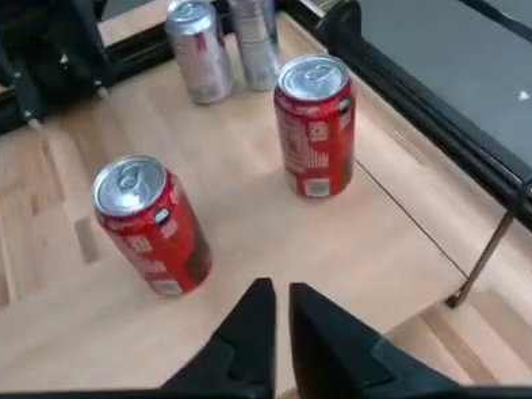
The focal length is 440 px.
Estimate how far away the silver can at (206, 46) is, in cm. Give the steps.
Actual size ≈ 6.0 cm
Endpoints: (177, 57), (223, 41)
Size in the image = √((223 − 177)² + (57 − 41)²) = 49 px
Depth = focal length × actual size / size in the image = 440 × 6.0 / 49 = 53.9 cm
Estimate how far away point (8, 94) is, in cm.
65.1
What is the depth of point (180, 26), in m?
0.51
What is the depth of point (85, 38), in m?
0.32
